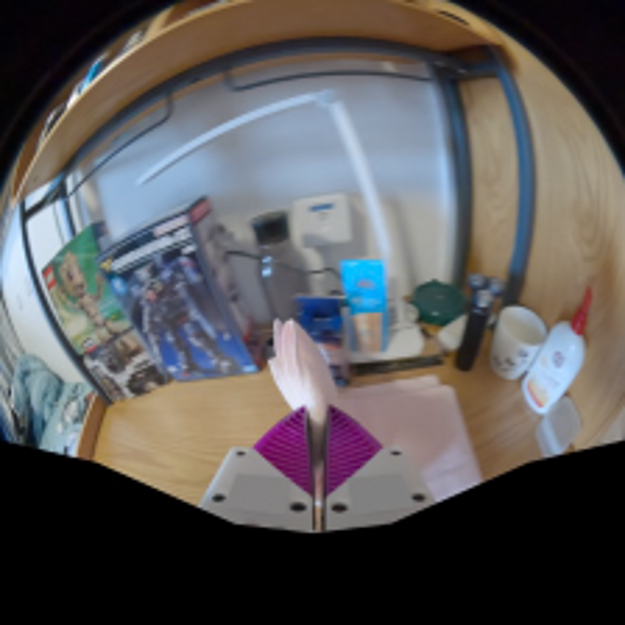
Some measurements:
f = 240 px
1. Estimate, in the real 3D scene, the distance from point (375, 506) to point (411, 397). Roughly is fine.
approx. 12 in
2. Point (472, 244) is how far from the camera? Roughly is fine.
approx. 17 in
3. Quick one: depth of point (285, 467)? Roughly is fine.
approx. 3 in
4. How far is point (375, 506) from where the picture was taken? Roughly is fine.
approx. 2 in
5. If you stretched a string from point (456, 238) straight to point (152, 458), how long would it be? Roughly is fine.
approx. 30 in
